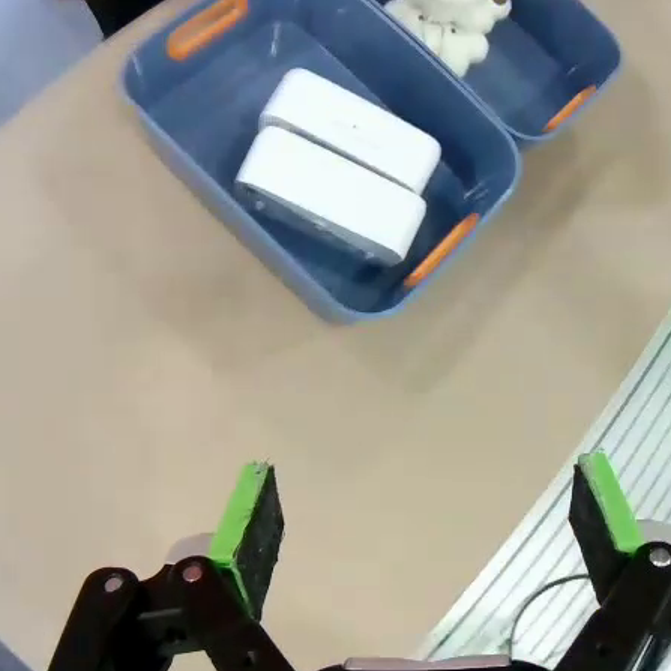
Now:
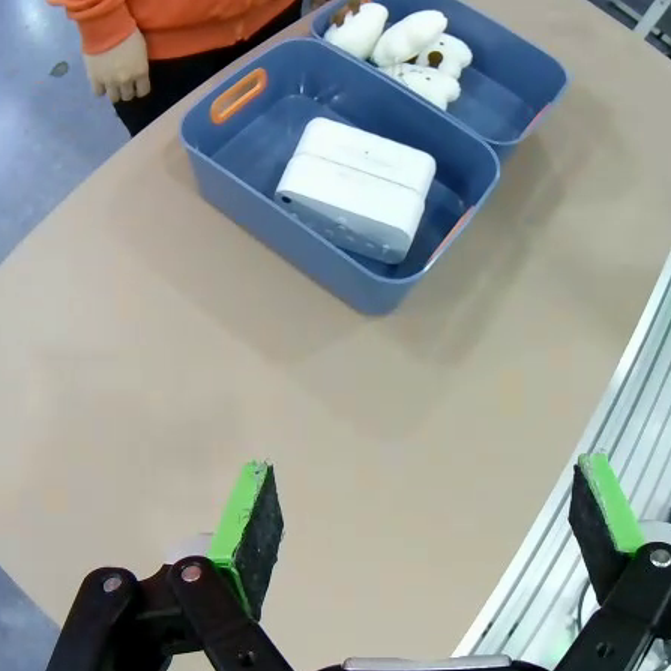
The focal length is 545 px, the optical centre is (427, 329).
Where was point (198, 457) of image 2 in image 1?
[121, 468]
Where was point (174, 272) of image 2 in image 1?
[109, 242]
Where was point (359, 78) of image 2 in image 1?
[365, 21]
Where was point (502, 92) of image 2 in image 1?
[537, 52]
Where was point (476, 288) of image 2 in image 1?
[463, 300]
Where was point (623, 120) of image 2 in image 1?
[669, 110]
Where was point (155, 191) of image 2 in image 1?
[98, 133]
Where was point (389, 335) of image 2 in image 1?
[352, 348]
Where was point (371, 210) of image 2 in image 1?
[349, 208]
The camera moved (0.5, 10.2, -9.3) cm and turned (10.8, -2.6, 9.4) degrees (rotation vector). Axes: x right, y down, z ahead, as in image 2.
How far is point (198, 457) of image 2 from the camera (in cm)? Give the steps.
Match in image 1: (121, 468)
Lens distortion: too large to triangulate
Depth by eye ≈ 44.6 cm
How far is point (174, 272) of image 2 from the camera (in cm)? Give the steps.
Match in image 1: (109, 242)
Lens distortion: too large to triangulate
Depth by eye ≈ 49.7 cm
